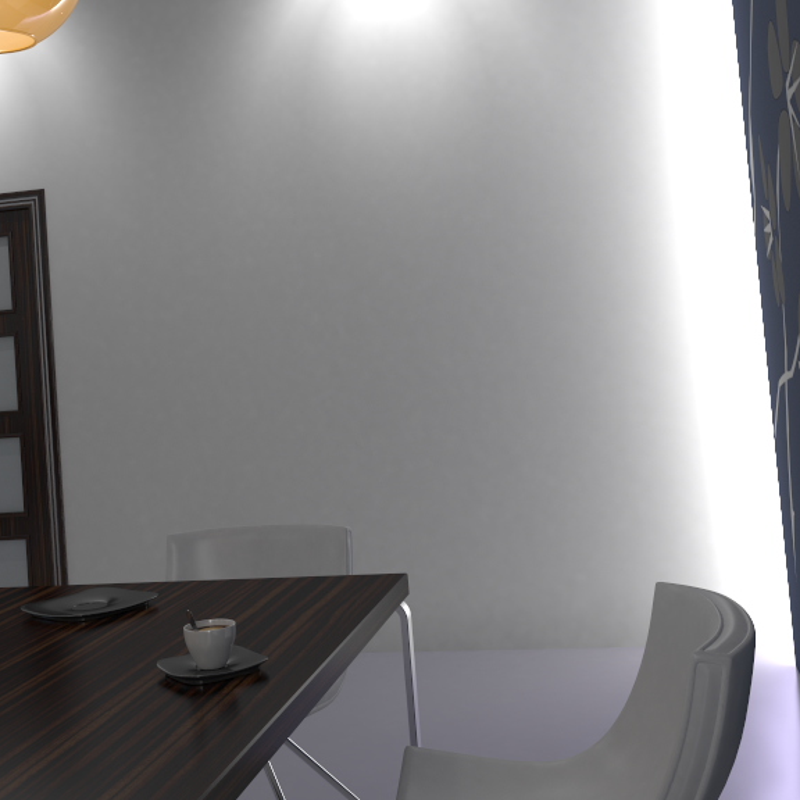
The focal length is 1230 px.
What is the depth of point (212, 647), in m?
1.90
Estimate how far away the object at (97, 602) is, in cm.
247.8
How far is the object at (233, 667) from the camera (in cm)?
192.2
